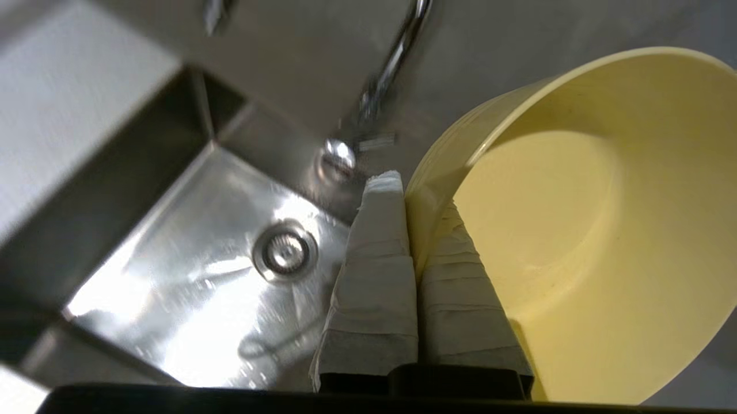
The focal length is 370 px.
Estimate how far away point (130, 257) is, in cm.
62.8
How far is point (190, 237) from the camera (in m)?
0.664
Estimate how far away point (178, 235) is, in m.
0.660
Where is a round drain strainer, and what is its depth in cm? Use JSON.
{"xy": [285, 248], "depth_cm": 70.3}
